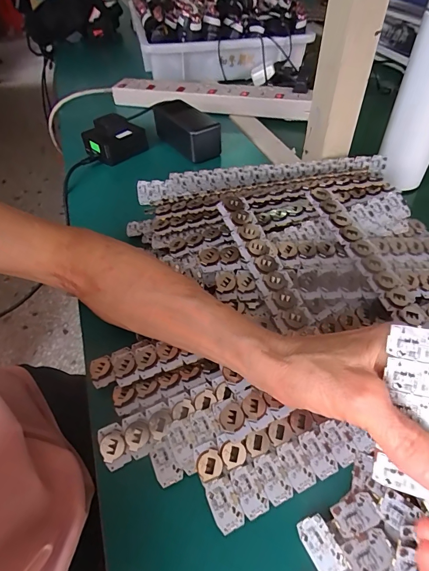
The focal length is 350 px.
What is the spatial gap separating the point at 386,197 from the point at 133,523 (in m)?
0.362

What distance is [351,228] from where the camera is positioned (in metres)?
0.331

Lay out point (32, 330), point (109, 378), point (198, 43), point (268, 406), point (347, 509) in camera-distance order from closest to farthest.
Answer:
point (347, 509), point (268, 406), point (109, 378), point (198, 43), point (32, 330)

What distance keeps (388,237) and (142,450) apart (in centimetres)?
29.9

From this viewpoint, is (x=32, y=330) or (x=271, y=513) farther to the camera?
(x=32, y=330)

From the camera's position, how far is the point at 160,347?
0.297 meters

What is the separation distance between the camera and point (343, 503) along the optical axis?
0.221 m

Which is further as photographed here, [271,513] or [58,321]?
[58,321]

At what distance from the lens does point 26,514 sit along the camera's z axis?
0.319 metres

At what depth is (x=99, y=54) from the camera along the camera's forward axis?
1063 millimetres

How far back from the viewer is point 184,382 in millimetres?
279

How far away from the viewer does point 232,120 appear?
2.084 feet

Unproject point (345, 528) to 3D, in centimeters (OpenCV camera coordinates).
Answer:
(8.0, 14.8, 21.2)

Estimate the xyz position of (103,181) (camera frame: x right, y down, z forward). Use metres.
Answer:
(-0.181, -0.170, 0.567)

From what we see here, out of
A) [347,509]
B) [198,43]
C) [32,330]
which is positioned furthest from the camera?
[32,330]

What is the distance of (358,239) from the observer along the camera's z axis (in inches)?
12.81

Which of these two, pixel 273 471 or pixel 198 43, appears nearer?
pixel 273 471

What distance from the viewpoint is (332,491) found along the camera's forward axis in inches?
9.16

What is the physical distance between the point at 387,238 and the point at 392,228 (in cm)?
1.7

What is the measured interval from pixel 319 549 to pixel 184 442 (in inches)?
4.10

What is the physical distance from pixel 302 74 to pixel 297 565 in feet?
2.537

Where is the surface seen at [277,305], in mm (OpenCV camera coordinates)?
(52, 16, 288)

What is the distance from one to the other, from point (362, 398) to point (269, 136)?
20.42 inches
